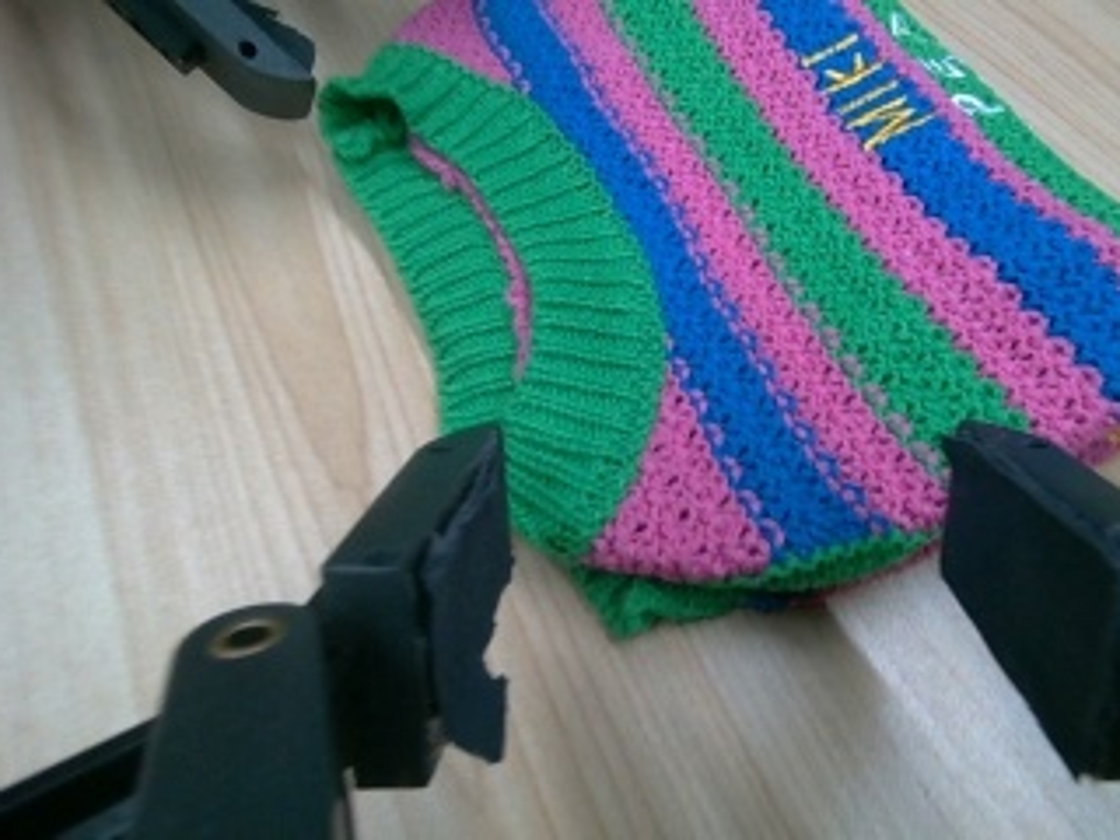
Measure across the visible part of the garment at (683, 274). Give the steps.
True size ≈ 12.5 cm
Endpoints: (438, 397), (1011, 111)
Apparent size = √((1011 − 438)² + (397 − 111)²) = 640 px
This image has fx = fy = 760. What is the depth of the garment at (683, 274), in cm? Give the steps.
Depth = focal length × true size / apparent size = 760 × 12.5 / 640 = 14.8 cm
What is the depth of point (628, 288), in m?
0.139
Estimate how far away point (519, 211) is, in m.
0.150
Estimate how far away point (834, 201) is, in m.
0.146
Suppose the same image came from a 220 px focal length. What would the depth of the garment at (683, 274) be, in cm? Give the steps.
Depth = focal length × true size / apparent size = 220 × 12.5 / 640 = 4.3 cm
